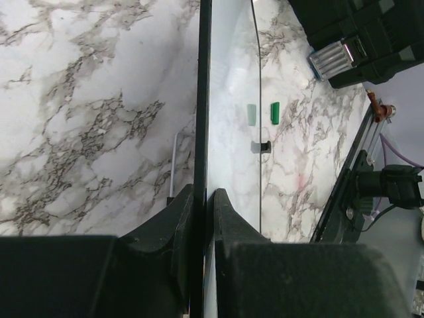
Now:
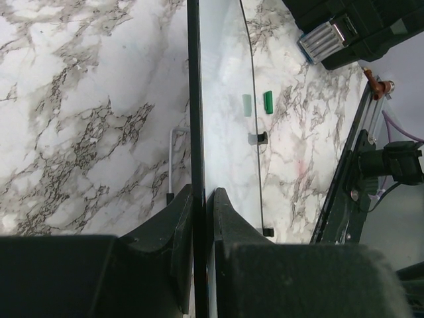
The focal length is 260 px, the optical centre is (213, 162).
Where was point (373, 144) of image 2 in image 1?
[371, 165]
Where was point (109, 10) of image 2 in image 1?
[130, 6]
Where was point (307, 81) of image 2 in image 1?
[313, 97]
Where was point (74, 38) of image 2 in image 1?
[93, 28]
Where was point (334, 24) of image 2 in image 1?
[345, 44]
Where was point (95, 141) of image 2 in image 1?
[103, 132]
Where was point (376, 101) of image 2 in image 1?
[377, 124]
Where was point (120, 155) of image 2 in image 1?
[127, 149]
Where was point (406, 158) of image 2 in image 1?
[404, 182]
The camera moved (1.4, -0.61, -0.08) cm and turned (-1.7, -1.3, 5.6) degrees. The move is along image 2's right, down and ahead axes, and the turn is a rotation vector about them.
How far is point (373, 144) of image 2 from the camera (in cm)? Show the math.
Match in image 1: (371, 165)
Lens distortion: small
Corrected for the turn = (371, 165) rotated by (1.7, 1.3, -5.6) degrees = (378, 141)
Shift in x = 378 − 373 = 5 px, too small to triangulate
Depth ≈ 67.7 cm
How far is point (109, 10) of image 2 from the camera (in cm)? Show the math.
Match in image 1: (130, 6)
Lens distortion: small
Corrected for the turn = (130, 6) rotated by (1.7, 1.3, -5.6) degrees = (120, 5)
Shift in x = 120 − 109 = 11 px
Pixels from centre = 120 − 213 = -93 px
Depth = (focal length × move right − pixels from centre × move ahead) ÷ shift = (260 × 1.4 − (-93) × (-0.08)) ÷ 11 = (364 − 7.44) ÷ 11 = 356.56 ÷ 11 = 32.4 cm
